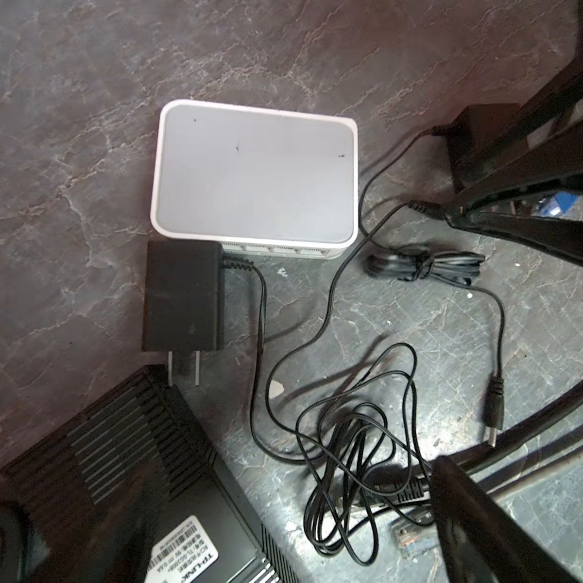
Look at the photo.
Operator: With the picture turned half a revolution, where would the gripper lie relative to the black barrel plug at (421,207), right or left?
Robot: Right
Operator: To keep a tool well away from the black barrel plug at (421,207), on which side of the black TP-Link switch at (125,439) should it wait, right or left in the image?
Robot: Left
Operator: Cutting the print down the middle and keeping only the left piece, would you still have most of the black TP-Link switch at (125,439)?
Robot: Yes
